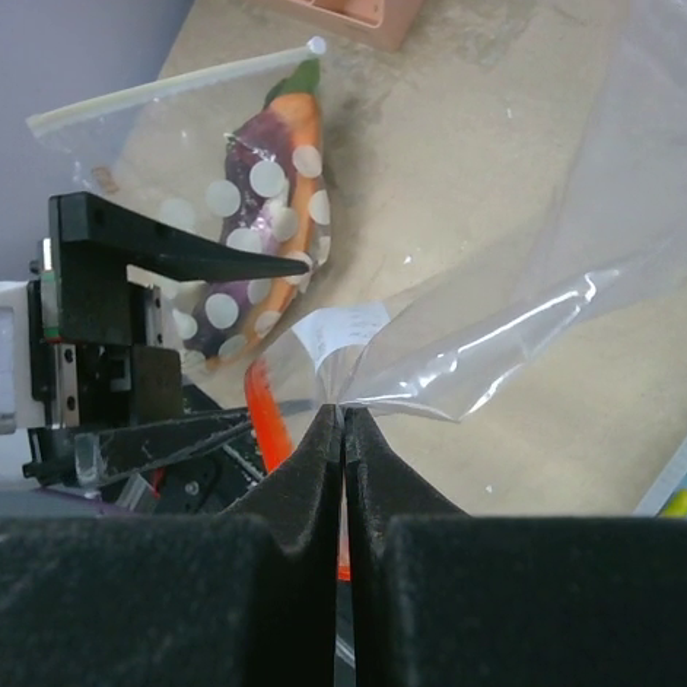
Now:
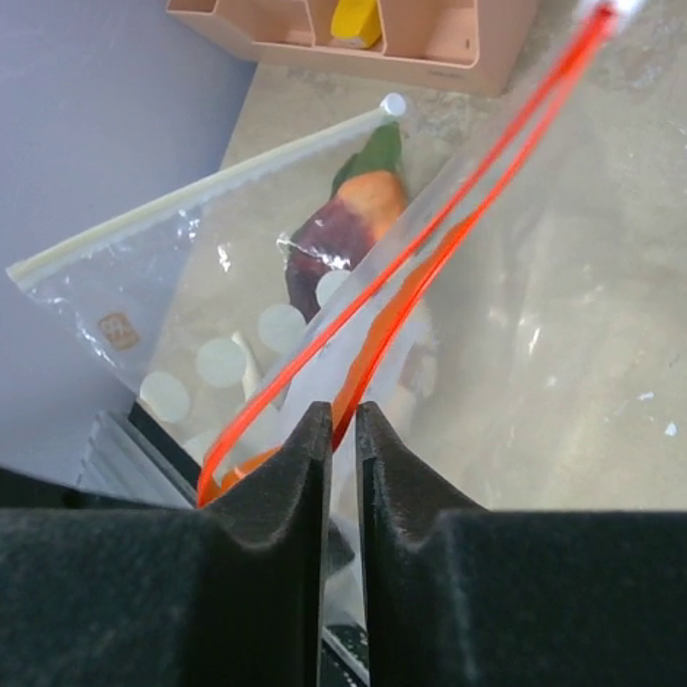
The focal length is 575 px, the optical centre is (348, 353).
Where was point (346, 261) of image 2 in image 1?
[273, 157]
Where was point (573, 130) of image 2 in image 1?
[441, 87]
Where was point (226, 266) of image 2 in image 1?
[185, 145]
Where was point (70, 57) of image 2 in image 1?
out of view
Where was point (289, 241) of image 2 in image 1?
[233, 135]
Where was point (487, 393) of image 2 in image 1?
[363, 267]
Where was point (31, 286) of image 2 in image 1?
[42, 135]
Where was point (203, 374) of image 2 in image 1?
hidden
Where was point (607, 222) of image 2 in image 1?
[454, 154]
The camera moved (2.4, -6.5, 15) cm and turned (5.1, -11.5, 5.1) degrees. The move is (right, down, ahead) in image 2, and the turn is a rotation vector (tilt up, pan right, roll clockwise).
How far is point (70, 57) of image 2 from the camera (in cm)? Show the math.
Match in image 1: out of view, so can't triangulate
Depth by eye ~ 49.9 cm
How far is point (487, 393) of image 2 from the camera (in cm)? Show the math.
Match in image 1: (363, 267)
Lens distortion: small
Without the rotation = (363, 267) rotated by (-5.1, 11.5, -5.1) degrees = (474, 311)
Parallax in y = 311 - 393 = -82 px
Pixels from centre = 311 - 353 = -42 px
Depth = (focal length * move down - pixels from centre * move ahead) / parallax = (575 * (-6.5) - (-42) * 15) / (-82) = (-3737.5 - (-630)) / (-82) = -3107.5 / (-82) = 37.9 cm
